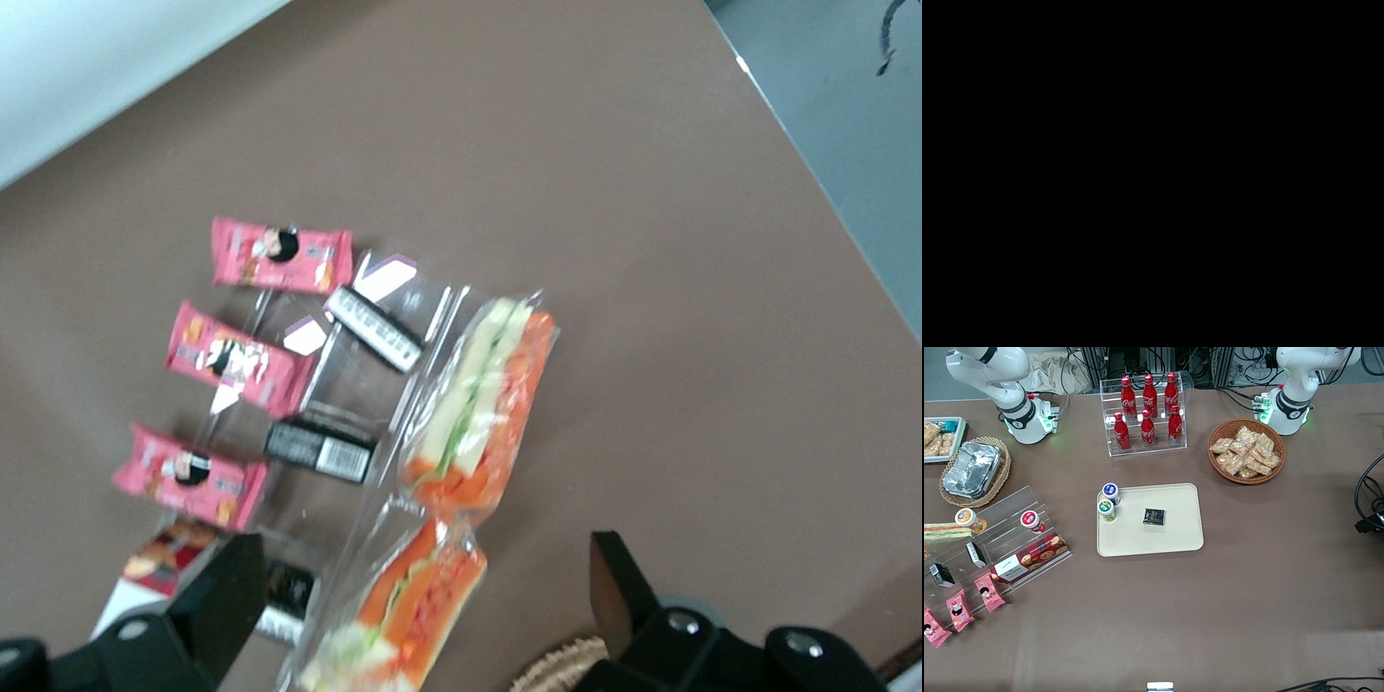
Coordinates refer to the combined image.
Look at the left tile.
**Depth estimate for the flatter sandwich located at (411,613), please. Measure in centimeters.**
Around 29 cm

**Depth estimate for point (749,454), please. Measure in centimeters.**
Around 54 cm

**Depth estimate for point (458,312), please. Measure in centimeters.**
Around 53 cm

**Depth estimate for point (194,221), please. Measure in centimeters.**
Around 52 cm

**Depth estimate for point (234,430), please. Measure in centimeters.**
Around 52 cm

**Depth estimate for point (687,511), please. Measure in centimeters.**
Around 54 cm

